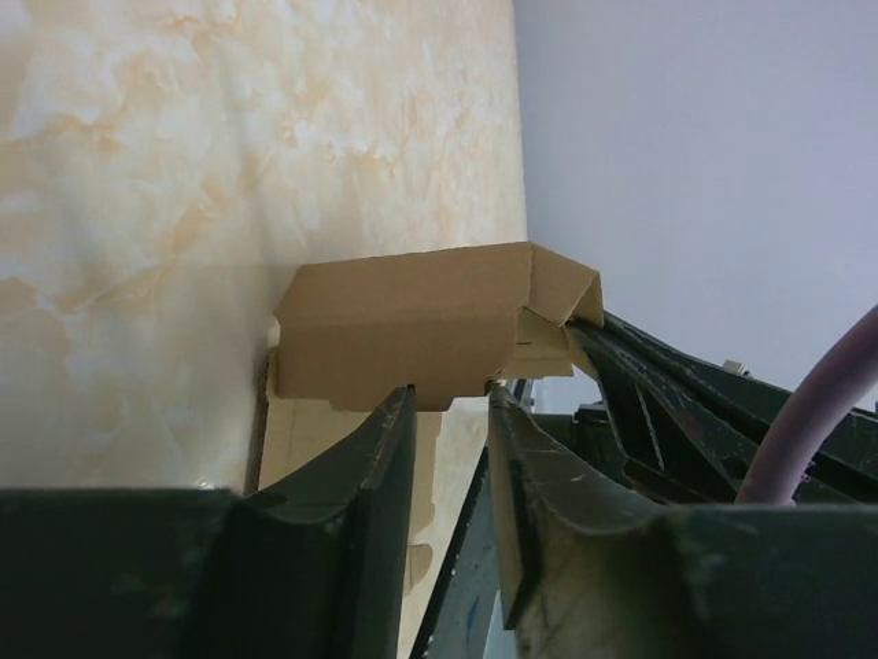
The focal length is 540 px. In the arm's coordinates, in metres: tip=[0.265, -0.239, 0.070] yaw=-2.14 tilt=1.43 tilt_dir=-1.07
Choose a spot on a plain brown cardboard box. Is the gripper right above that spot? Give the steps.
Plain brown cardboard box: at (449, 321)
Where the gripper would land: (267, 402)
Gap right in the picture: about 0.001 m
Gap up in the picture: about 0.022 m
Picture right, in the arm's axes = (cos(yaw), sin(yaw)) = (cos(-2.14), sin(-2.14)) = (-0.539, -0.842)
Picture up, in the arm's axes = (-sin(yaw), cos(yaw)) = (0.842, -0.539)
Move = gap right * picture right + gap up * picture up = 0.001 * (-0.539, -0.842) + 0.022 * (0.842, -0.539) = (0.018, -0.013) m
Target = tip + move = (0.265, -0.239) + (0.018, -0.013) = (0.283, -0.252) m
Length of the move = sqrt(0.018^2 + (-0.013)^2) = 0.022 m
Lined up (within 0.02 m)? 0.022 >= 0.02, so no
